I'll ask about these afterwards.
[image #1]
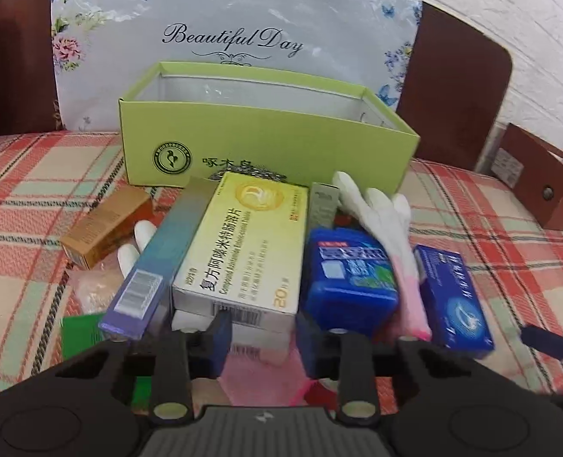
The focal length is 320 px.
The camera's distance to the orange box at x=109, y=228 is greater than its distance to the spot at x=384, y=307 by 3.4 centimetres.
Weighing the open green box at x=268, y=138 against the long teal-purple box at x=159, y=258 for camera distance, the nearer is the long teal-purple box.
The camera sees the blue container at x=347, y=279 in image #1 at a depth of 16.9 centimetres.
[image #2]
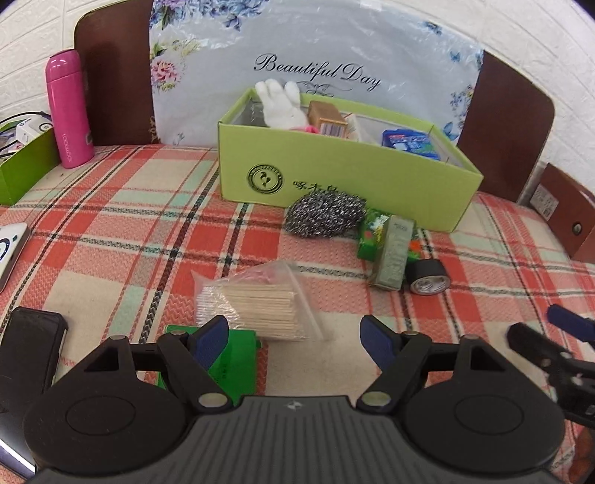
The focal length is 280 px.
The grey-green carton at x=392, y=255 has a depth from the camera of 20.7 centimetres.
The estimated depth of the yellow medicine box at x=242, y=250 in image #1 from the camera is 16.6 centimetres.
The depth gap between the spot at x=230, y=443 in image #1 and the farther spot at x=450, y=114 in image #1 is 37.0 centimetres.
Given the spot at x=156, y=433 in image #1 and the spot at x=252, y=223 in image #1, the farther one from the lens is the spot at x=252, y=223 in image #1.
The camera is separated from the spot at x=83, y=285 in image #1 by 17.4 centimetres.
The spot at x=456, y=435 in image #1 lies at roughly 4.6 centimetres from the camera.
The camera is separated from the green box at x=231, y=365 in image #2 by 14.6 centimetres.
